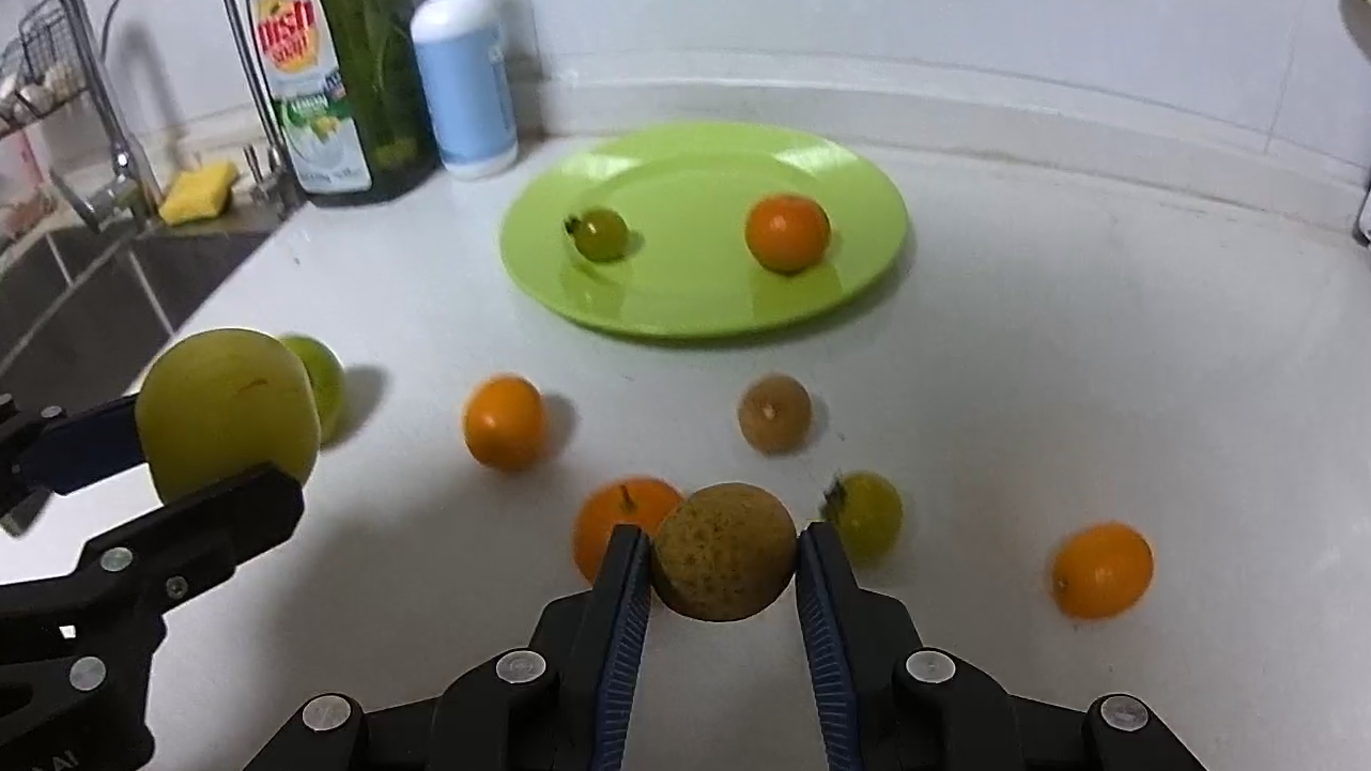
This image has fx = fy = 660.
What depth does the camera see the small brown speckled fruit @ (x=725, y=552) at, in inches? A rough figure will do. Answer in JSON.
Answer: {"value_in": 4}
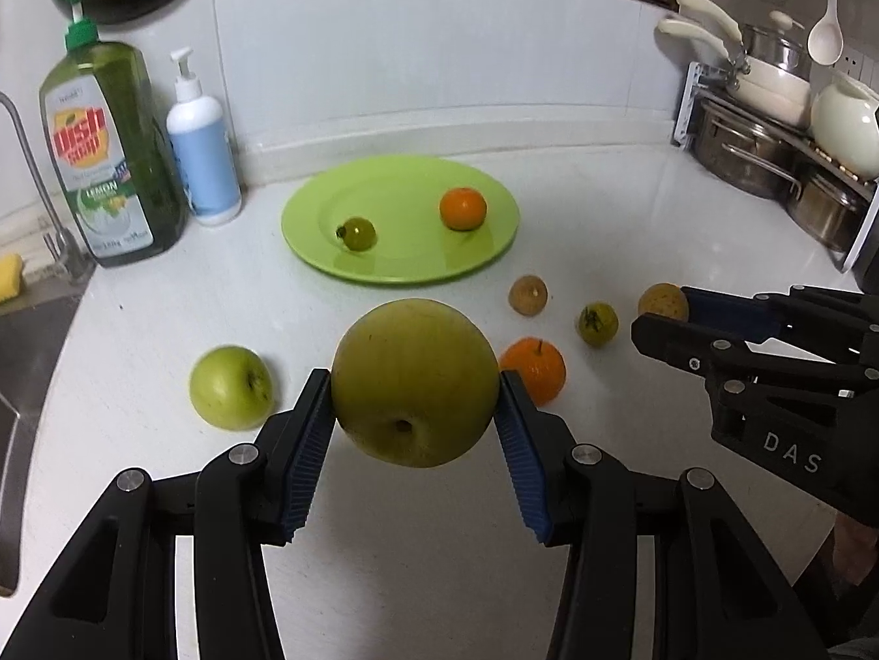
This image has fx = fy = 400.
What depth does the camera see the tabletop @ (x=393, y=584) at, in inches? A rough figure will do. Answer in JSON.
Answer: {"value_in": 6}
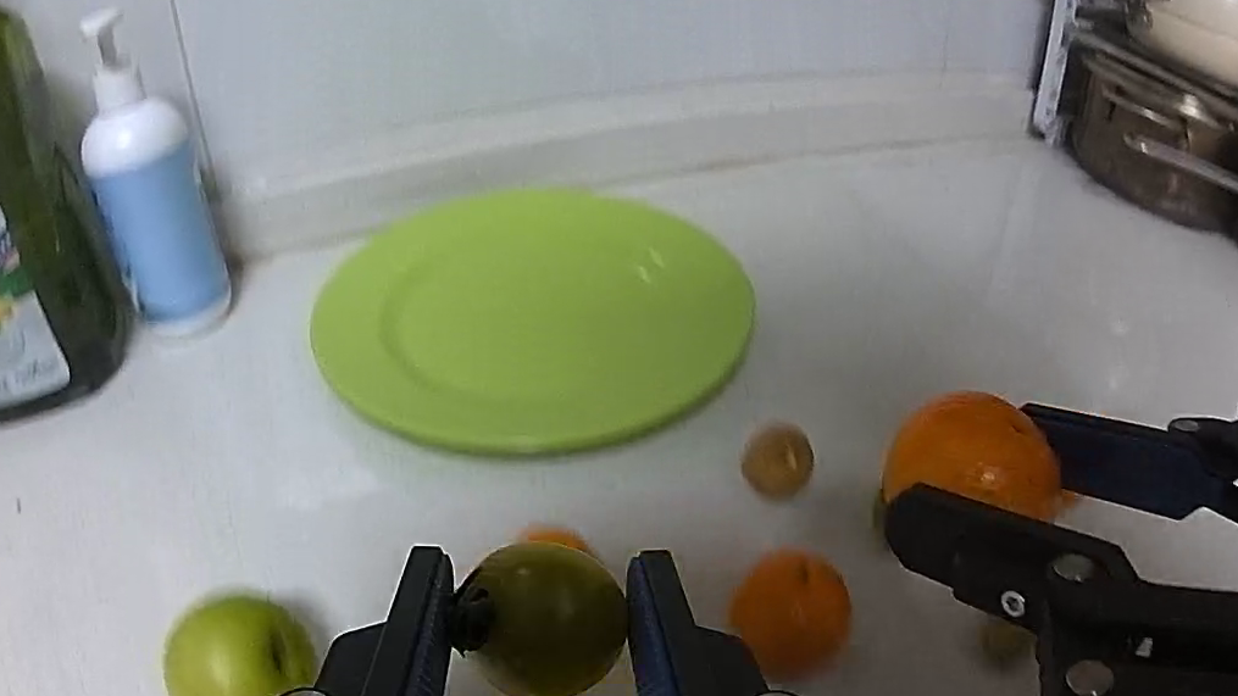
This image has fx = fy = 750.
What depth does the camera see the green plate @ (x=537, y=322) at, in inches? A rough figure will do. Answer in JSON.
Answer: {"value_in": 15}
